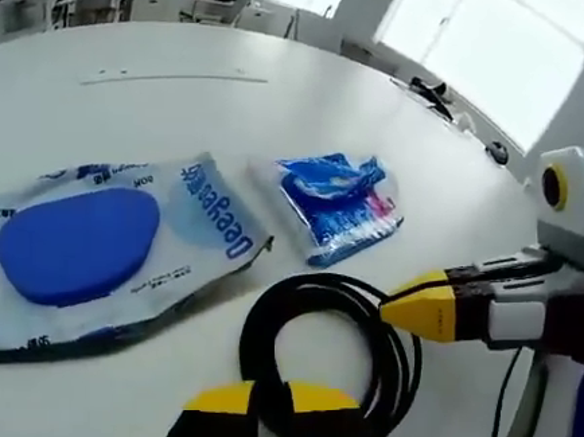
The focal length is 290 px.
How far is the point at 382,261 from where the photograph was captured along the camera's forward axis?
22.6cm

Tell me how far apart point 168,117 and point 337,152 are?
0.195 m

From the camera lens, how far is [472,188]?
0.525m

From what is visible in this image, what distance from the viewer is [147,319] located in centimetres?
11.3

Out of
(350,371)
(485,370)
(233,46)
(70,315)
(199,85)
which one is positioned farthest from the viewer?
(233,46)

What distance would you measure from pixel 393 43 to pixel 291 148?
286.7 cm

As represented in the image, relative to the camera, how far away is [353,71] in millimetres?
911

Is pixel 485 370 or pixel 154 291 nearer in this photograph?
pixel 154 291

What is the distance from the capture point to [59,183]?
0.491ft

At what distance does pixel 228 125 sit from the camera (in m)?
0.287

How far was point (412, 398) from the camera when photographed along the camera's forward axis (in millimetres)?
136

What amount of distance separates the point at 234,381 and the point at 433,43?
2.914 metres

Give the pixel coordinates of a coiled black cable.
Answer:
(324,354)

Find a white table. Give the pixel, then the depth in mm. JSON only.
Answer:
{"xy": [102, 98], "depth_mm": 254}

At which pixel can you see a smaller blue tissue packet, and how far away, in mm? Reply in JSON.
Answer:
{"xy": [338, 199], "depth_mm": 231}

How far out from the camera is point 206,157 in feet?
0.656

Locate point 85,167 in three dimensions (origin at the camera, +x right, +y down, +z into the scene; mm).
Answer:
(-150, -44, 167)

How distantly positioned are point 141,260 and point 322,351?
0.113 m

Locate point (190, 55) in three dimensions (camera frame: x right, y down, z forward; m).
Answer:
(-0.180, -0.312, 0.445)

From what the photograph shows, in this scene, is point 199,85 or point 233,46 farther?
point 233,46
